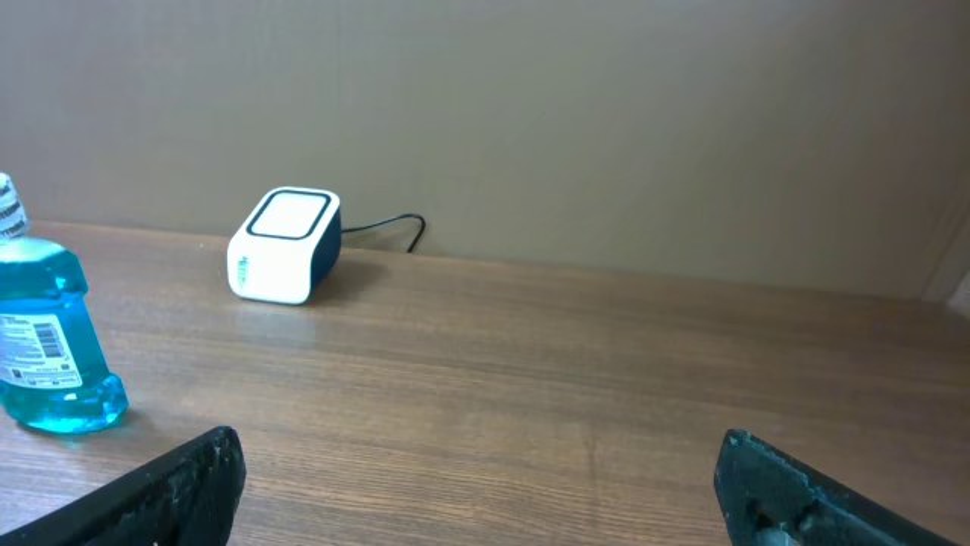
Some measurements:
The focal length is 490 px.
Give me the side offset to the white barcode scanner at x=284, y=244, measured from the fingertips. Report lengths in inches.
left by 7.9
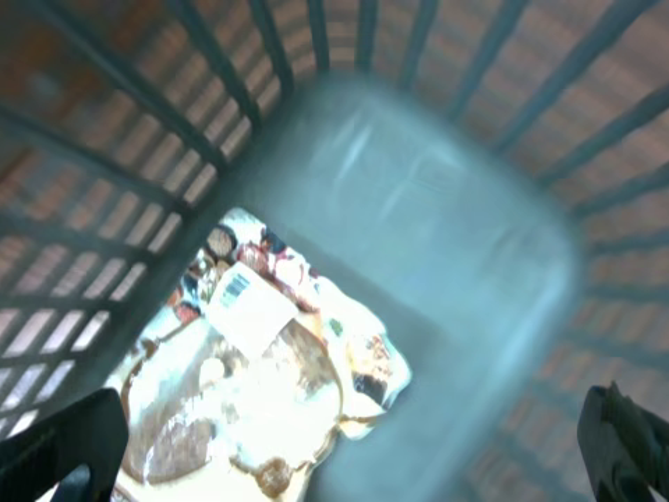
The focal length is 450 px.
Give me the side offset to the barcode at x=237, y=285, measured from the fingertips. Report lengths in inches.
left by 2.7
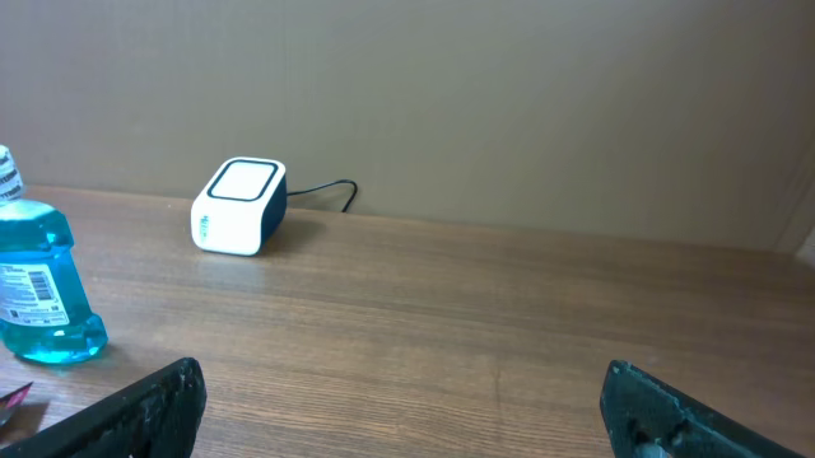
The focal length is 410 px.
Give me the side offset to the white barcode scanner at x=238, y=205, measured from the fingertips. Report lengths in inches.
left by 7.9
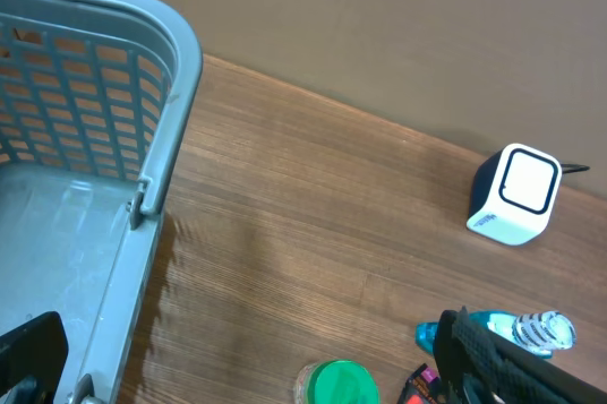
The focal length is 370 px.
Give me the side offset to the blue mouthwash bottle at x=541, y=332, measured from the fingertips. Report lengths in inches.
right by 10.0
